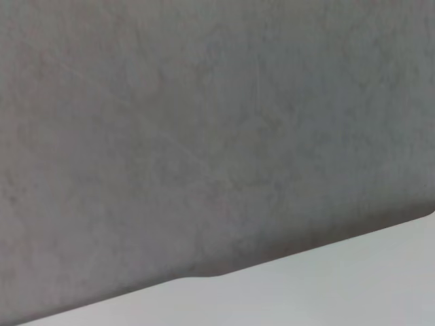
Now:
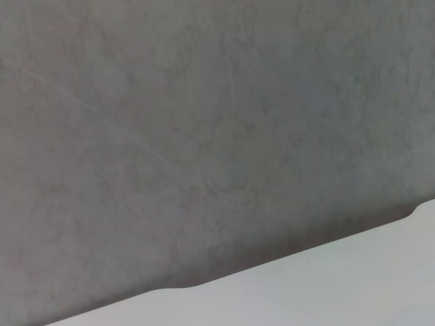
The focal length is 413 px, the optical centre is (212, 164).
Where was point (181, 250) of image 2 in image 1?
[205, 242]
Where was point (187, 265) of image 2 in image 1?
[211, 257]
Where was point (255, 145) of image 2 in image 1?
[279, 141]
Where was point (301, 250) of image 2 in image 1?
[321, 245]
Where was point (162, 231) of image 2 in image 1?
[187, 223]
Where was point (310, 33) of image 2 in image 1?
[335, 33]
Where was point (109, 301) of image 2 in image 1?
[136, 288]
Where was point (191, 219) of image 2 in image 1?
[215, 212]
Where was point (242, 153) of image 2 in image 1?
[267, 150]
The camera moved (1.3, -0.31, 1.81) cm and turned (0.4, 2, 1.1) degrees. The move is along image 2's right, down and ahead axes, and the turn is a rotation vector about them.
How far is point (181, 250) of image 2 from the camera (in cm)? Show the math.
Same point in image 1: (205, 242)
Lens distortion: small
With the camera's turn undone = (205, 242) rotated by (-0.4, -2, -1.1) degrees = (192, 245)
Parallax in x = 192 - 181 = 11 px
Pixels from centre = 192 - 212 = -20 px
Depth = (focal length * move right - pixels from centre * move ahead) / parallax = (413 * 1.3 - (-20) * 1.81) / 11 = (536.9 - (-36.2)) / 11 = 573.1 / 11 = 52.1 cm
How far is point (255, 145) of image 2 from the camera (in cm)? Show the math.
Same point in image 1: (279, 141)
Lens distortion: small
With the camera's turn undone = (279, 141) rotated by (-0.4, -2, -1.1) degrees = (264, 143)
Parallax in x = 264 - 255 = 9 px, too small to triangulate
Depth ≈ 52.8 cm
